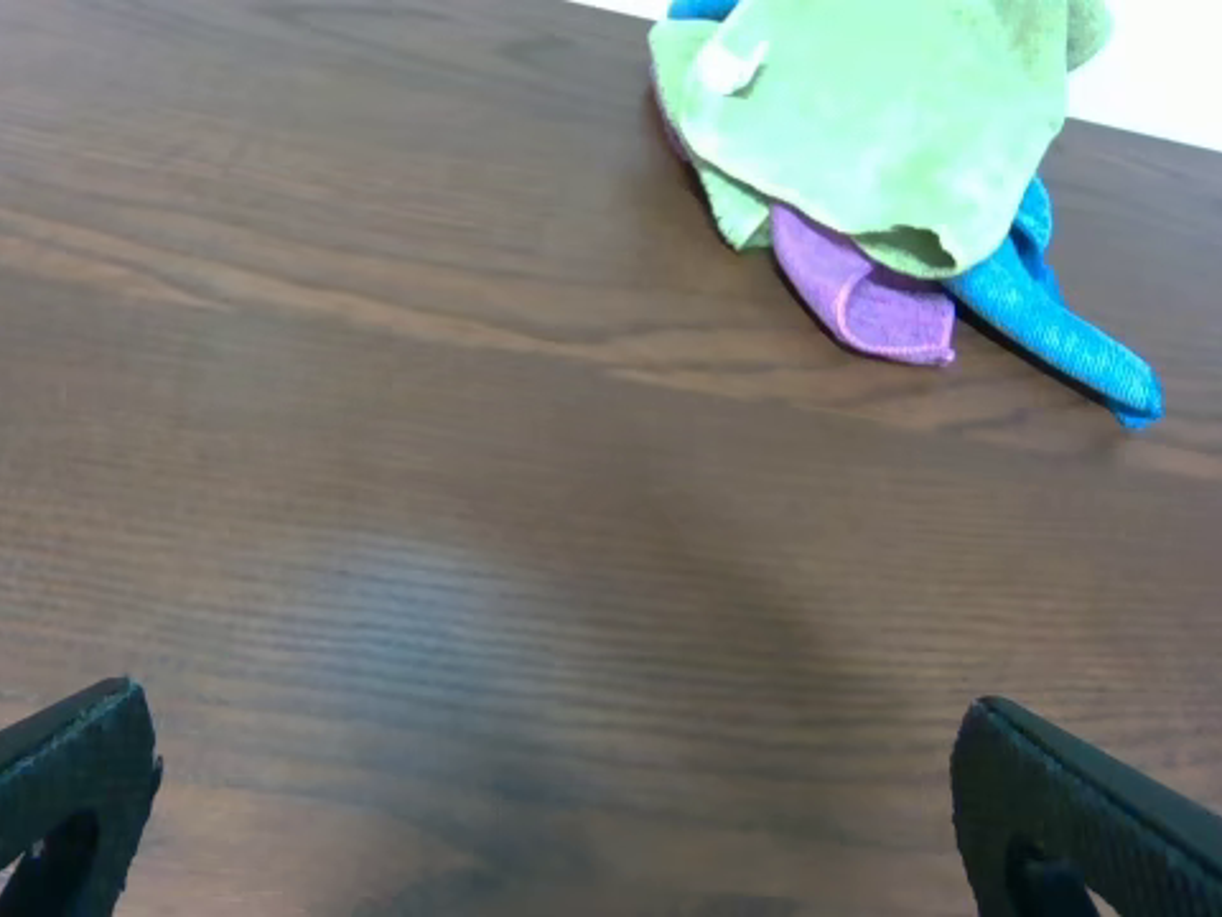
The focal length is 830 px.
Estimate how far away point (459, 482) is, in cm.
27.2
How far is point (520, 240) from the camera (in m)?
0.362
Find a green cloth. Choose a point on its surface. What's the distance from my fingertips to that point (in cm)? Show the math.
Where the fingertips would meet: pixel (545, 758), depth ≈ 9.5 cm
Green cloth: pixel (887, 126), depth ≈ 35.7 cm
Forward = object depth − fingertip depth = 35.7 − 9.5 = 26.2 cm
Right of the fingertips ≈ 14.8 cm
Down from the fingertips ≈ -17.8 cm
Total distance = √(forward² + right² + down²) = √(26.2² + 14.8² + (-17.8)²) = 35.0 cm
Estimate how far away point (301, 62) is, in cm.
42.3
